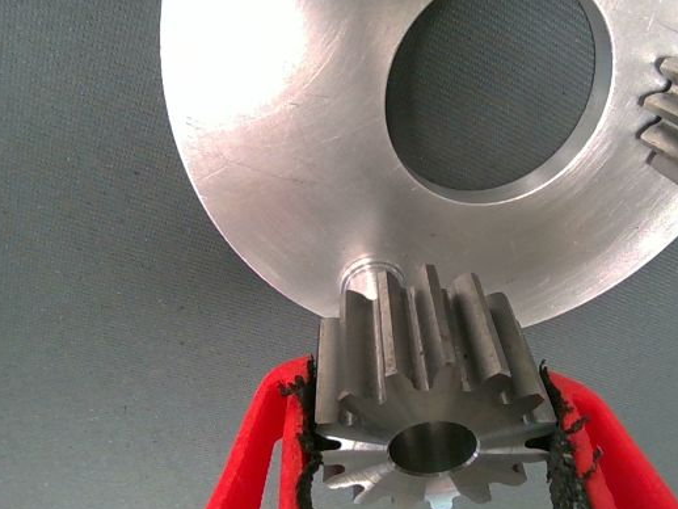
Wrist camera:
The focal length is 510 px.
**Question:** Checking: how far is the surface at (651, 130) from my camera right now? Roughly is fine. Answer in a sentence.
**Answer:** In this image, the depth of the surface at (651, 130) is roughly 11cm.

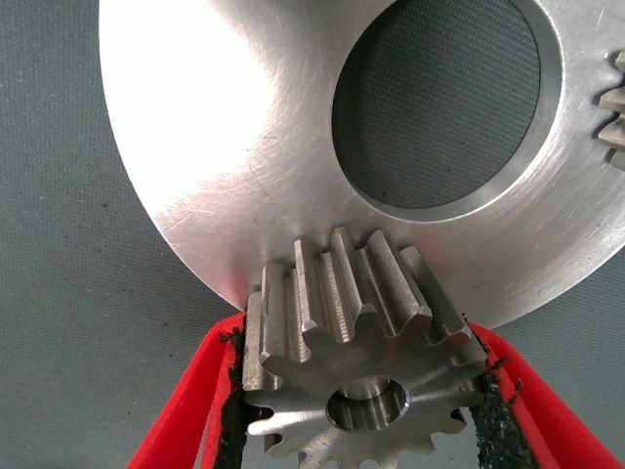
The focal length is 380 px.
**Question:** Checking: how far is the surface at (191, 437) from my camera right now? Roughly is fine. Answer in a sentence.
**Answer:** In this image, the depth of the surface at (191, 437) is roughly 6cm.

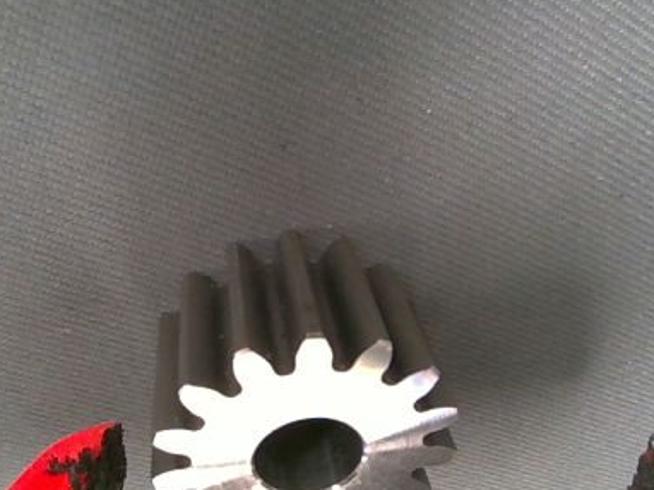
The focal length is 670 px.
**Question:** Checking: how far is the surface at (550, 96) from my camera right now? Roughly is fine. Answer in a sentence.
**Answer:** In this image, the depth of the surface at (550, 96) is roughly 10cm.

